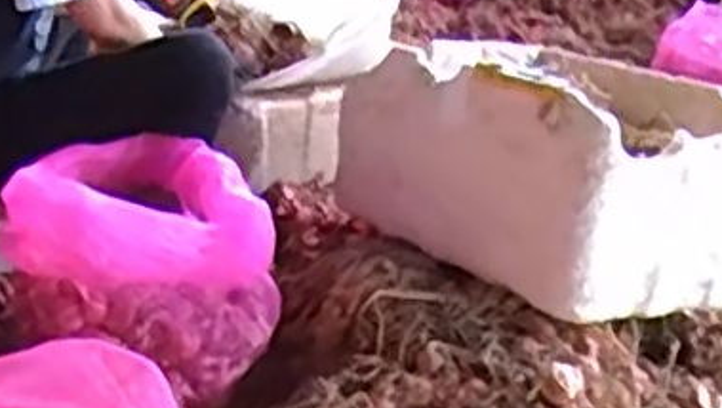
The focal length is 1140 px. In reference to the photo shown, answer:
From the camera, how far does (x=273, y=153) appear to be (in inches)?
75.36

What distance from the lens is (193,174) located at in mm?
1560

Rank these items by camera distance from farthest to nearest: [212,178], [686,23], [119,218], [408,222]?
[686,23], [408,222], [212,178], [119,218]

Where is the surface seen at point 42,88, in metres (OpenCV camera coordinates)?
(-0.439, -0.159, 1.575)

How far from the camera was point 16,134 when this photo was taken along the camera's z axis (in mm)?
1591

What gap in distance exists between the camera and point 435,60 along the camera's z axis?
1.81 m

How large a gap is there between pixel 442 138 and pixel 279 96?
1.254ft

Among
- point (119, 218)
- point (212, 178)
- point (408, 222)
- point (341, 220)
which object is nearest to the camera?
point (119, 218)

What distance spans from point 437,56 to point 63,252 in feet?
2.36

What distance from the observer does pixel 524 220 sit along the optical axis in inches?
57.71

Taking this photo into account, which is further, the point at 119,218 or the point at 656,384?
the point at 656,384

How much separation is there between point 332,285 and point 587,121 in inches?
15.59

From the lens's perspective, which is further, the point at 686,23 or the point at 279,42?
the point at 686,23

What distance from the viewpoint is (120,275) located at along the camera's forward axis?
1379mm

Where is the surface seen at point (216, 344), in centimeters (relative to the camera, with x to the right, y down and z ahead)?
(-17.6, 17.0, 139.4)

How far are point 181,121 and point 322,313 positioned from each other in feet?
1.27

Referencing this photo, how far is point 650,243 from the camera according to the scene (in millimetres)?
1430

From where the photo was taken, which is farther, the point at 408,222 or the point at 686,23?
the point at 686,23

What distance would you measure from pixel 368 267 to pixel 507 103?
0.915 feet

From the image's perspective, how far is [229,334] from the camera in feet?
4.58

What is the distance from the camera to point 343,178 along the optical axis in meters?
1.82

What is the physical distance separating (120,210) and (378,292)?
0.34m

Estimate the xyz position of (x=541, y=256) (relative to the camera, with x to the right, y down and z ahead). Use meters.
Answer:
(0.229, 0.066, 1.449)
